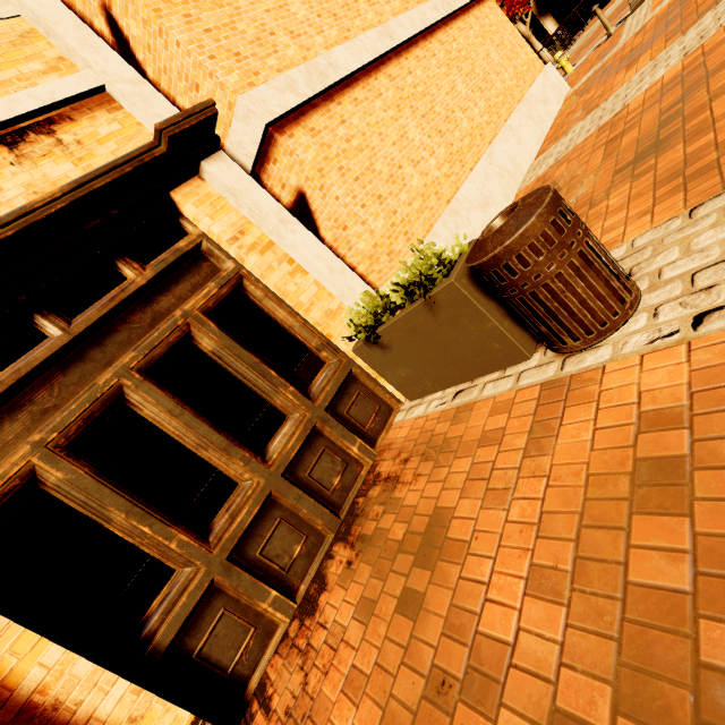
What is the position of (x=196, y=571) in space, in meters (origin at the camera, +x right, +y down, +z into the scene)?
(-1.25, 1.57, 2.72)

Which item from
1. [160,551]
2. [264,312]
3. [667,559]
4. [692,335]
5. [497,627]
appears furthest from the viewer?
[264,312]

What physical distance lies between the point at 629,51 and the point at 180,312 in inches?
382

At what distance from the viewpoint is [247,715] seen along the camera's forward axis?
250 cm

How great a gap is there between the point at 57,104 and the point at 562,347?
14.4 feet

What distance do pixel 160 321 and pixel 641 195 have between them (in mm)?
4245

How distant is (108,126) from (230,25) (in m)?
2.39

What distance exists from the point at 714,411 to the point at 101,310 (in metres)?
3.84

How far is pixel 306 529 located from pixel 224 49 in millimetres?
5362

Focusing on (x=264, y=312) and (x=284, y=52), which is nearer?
(x=264, y=312)

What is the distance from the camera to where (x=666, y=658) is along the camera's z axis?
3.61 feet

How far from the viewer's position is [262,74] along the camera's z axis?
14.5 ft

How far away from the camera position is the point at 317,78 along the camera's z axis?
15.5 ft

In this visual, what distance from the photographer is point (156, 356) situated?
3.03 meters

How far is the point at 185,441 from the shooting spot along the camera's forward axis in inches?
118

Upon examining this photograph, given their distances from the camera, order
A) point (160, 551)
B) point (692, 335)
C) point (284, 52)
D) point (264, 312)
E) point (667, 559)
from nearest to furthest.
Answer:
1. point (667, 559)
2. point (692, 335)
3. point (160, 551)
4. point (264, 312)
5. point (284, 52)

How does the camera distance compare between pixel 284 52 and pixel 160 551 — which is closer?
pixel 160 551

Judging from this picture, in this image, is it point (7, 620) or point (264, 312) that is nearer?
point (7, 620)

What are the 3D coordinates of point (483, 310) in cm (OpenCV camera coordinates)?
(82, -35, 246)

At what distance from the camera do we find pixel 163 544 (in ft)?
8.77

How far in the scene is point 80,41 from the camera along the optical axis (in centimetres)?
318

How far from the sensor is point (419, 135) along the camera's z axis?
5.69 meters

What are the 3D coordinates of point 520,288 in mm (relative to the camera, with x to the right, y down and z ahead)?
(913, -429, 2094)
